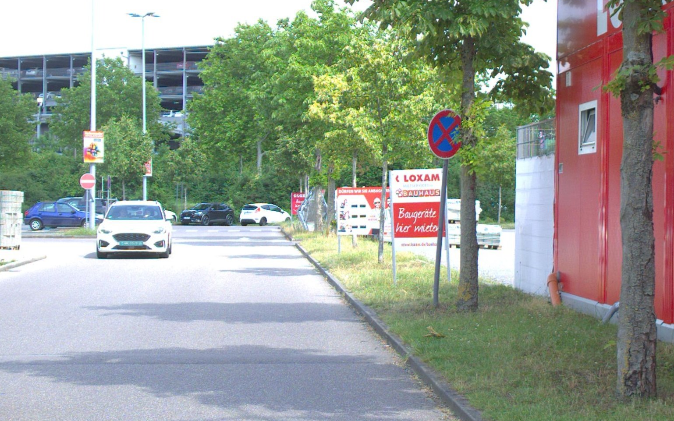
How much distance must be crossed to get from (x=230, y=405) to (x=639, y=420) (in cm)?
334

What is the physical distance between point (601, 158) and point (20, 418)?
301 inches

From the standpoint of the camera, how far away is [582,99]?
56.1 ft

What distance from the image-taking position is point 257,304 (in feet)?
70.2

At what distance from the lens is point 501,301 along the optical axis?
727 inches

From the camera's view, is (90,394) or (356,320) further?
(356,320)

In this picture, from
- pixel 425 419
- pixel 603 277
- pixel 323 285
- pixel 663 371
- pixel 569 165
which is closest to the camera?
pixel 663 371

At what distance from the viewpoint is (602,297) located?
1585cm

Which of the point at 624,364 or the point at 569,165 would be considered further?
the point at 569,165

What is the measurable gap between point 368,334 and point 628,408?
7.34 meters

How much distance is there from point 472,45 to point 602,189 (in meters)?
3.20

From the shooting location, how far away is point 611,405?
384 inches

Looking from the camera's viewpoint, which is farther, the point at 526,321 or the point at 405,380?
the point at 526,321

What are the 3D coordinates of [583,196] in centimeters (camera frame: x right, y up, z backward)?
(277, 16, -1690)

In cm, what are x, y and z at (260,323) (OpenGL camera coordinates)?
(-93, -137, -1829)

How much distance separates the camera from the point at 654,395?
962cm

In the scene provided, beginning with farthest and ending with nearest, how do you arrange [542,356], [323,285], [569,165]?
[323,285]
[569,165]
[542,356]

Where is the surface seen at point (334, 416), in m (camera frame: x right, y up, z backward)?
(-0.02, -1.46, -10.70)

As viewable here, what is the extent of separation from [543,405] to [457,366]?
7.79 ft

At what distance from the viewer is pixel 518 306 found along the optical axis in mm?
17578

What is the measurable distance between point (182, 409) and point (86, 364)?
3.20 metres

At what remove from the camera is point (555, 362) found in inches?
475

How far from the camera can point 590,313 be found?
51.3 feet
